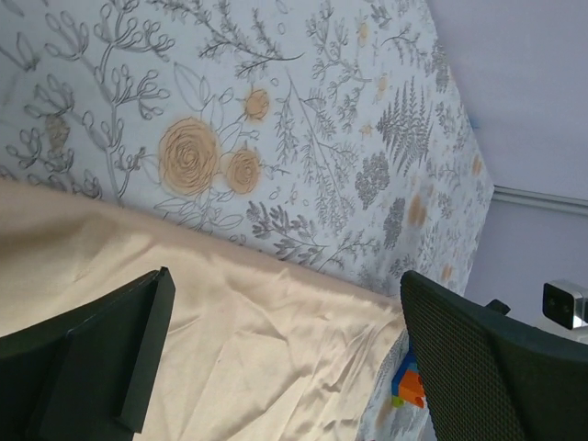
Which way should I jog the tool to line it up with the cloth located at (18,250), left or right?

Left

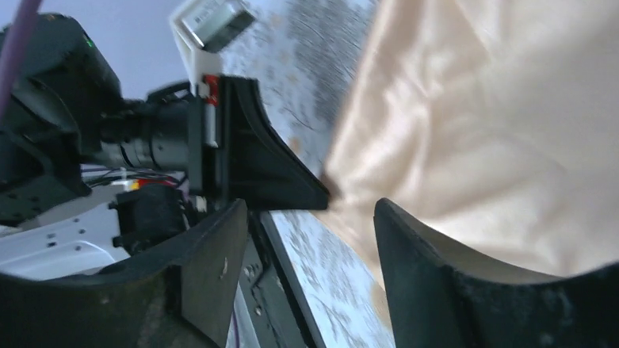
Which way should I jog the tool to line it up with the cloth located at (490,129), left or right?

Right

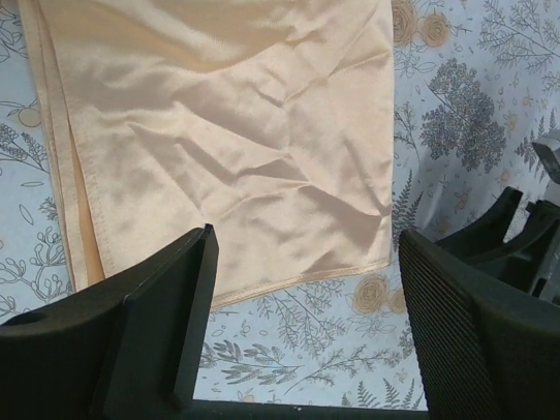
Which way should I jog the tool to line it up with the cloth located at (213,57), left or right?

Left

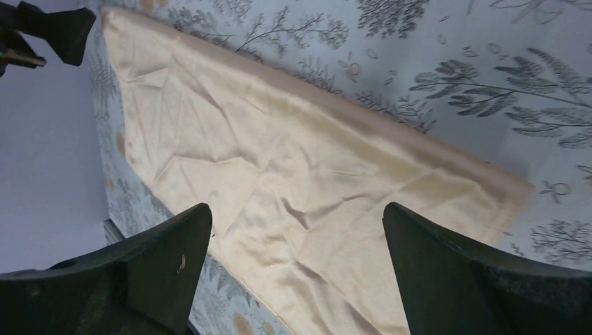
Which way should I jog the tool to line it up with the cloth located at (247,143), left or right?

Left

